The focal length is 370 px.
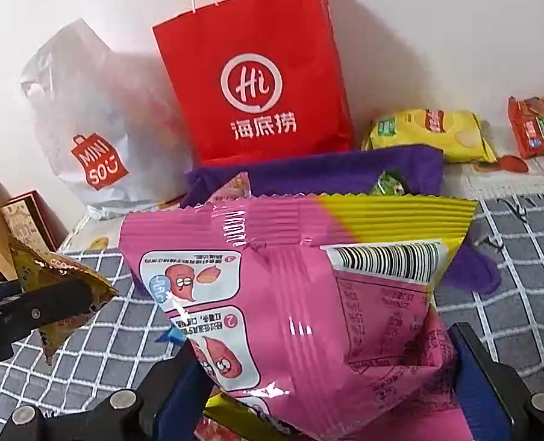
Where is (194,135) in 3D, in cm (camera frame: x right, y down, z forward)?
(-11.8, -12.6, 54.0)

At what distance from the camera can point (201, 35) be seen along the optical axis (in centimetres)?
43.5

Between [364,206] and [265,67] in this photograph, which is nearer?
[364,206]

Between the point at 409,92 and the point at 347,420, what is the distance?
1.827ft

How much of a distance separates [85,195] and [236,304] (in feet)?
1.97

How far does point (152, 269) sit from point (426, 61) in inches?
21.49

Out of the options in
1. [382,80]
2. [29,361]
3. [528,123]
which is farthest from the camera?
[382,80]

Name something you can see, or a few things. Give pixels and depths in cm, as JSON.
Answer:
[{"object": "pink snack bag", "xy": [303, 302], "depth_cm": 8.3}]

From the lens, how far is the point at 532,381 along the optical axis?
213 mm

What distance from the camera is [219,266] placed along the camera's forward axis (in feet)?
0.30

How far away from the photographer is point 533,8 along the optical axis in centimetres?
39.4

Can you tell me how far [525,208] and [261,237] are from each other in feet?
1.27

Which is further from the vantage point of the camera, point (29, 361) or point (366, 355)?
point (29, 361)

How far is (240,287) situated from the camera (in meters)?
0.09

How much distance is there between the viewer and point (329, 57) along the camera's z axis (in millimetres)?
422

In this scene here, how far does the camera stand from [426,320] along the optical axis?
92 millimetres

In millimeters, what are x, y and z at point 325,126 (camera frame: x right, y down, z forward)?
(69, -126, 484)

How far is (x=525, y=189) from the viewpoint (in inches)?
15.35
